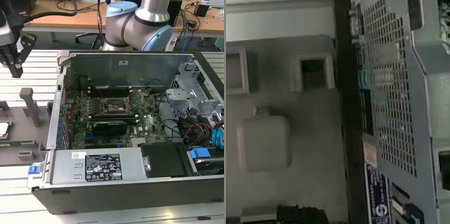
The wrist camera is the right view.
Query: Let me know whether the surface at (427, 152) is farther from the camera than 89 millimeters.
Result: Yep
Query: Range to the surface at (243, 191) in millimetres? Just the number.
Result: 363
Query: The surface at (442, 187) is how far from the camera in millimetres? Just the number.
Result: 220
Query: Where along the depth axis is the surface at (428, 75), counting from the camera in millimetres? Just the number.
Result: 214
